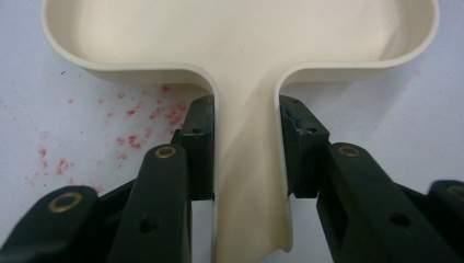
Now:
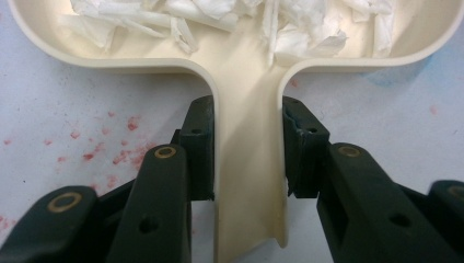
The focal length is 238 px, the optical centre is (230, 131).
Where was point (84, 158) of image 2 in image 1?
[128, 113]
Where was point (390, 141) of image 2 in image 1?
[381, 100]
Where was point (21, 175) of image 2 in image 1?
[79, 127]
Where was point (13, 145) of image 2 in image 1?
[75, 103]
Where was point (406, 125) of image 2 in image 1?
[395, 86]
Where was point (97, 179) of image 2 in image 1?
[137, 130]
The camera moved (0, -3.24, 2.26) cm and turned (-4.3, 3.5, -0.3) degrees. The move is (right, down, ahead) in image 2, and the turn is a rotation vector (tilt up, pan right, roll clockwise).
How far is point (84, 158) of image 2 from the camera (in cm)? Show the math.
In image 1: (128, 113)
Lens distortion: small
Without the rotation = (128, 113) rotated by (4.3, -3.5, 0.3) degrees = (109, 94)
Parallax in y = 94 − 158 = -64 px
Pixels from centre = 94 − 131 = -37 px
Depth = (focal length × move down − pixels from centre × move ahead) ÷ parallax = (238 × (-3.24) − (-37) × 2.26) ÷ (-64) = (-771.12 − (-83.62)) ÷ (-64) = -687.5 ÷ (-64) = 10.7 cm
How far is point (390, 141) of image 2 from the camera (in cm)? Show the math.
In image 1: (381, 100)
Lens distortion: small
Without the rotation = (381, 100) rotated by (4.3, -3.5, 0.3) degrees = (363, 84)
Parallax in y = 84 − 141 = -57 px
Pixels from centre = 84 − 131 = -47 px
Depth = (focal length × move down − pixels from centre × move ahead) ÷ parallax = (238 × (-3.24) − (-47) × 2.26) ÷ (-57) = (-771.12 − (-106.22)) ÷ (-57) = -664.9 ÷ (-57) = 11.7 cm
